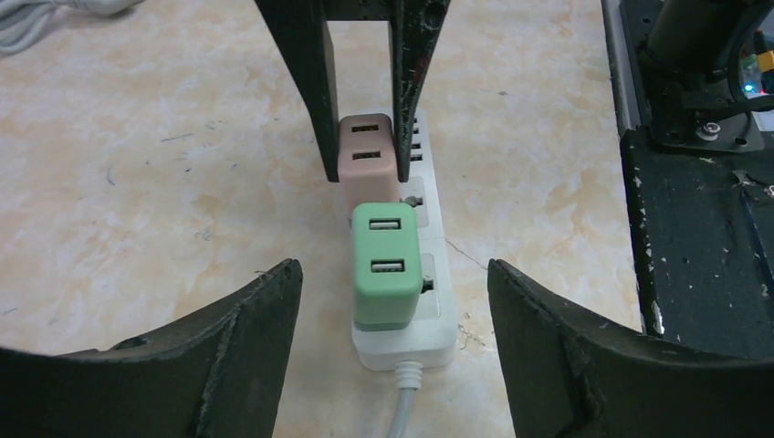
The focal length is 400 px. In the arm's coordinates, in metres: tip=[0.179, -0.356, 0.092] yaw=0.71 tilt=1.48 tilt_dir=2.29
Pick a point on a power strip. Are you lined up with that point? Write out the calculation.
Power strip: pixel (423, 342)
Going straight down, the gripper lands at: (393, 270)
Error right in the image ≈ 0.009 m
Error up in the image ≈ -0.014 m
Image right, in the arm's axes = (cos(yaw), sin(yaw)) = (cos(0.71), sin(0.71)) = (0.758, 0.652)
Image up, in the arm's axes = (-sin(yaw), cos(yaw)) = (-0.652, 0.758)
Move = error right · image right + error up · image up = 0.009 · (0.758, 0.652) + (-0.014) · (-0.652, 0.758) = (0.016, -0.005) m
Goal = tip + move = (0.179, -0.356) + (0.016, -0.005) = (0.195, -0.361) m
Length of the move = √(0.016² + (-0.005)²) = 0.017 m
Lined up (within 0.02 m)? 0.017 < 0.02, so yes
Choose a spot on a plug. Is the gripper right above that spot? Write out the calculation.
Plug: pixel (385, 237)
Going straight down, the gripper lands at: (393, 270)
Error right in the image ≈ -0.002 m
Error up in the image ≈ 0.010 m
Image right, in the arm's axes = (cos(yaw), sin(yaw)) = (cos(0.71), sin(0.71)) = (0.758, 0.652)
Image up, in the arm's axes = (-sin(yaw), cos(yaw)) = (-0.652, 0.758)
Move = error right · image right + error up · image up = -0.002 · (0.758, 0.652) + 0.010 · (-0.652, 0.758) = (-0.008, 0.006) m
Goal = tip + move = (0.179, -0.356) + (-0.008, 0.006) = (0.171, -0.350) m
Length of the move = √((-0.008)² + 0.006²) = 0.010 m
Lined up (within 0.02 m)? 0.010 < 0.02, so yes
